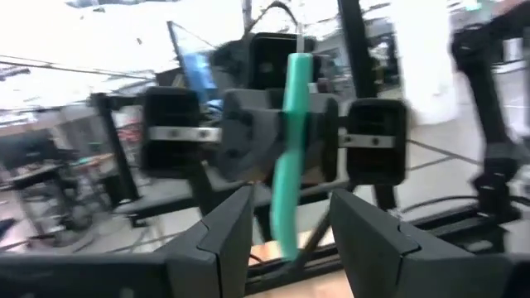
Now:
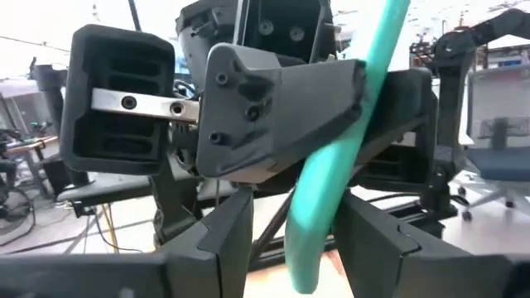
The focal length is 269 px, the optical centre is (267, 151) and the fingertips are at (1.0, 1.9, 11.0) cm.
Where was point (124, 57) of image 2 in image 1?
[169, 104]
